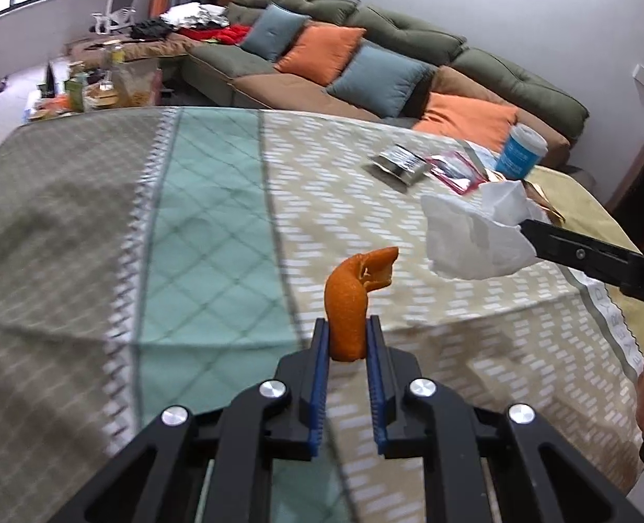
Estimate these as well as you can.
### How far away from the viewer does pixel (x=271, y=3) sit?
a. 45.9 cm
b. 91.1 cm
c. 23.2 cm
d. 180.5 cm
d.

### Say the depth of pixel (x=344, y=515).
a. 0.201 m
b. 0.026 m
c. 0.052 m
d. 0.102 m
d.

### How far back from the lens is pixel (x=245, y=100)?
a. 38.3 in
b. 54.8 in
b.

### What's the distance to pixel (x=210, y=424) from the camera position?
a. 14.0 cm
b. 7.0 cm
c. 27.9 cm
b.

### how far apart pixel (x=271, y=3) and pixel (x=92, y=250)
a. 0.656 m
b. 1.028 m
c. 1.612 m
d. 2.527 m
d.

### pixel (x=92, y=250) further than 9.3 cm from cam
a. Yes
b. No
a.

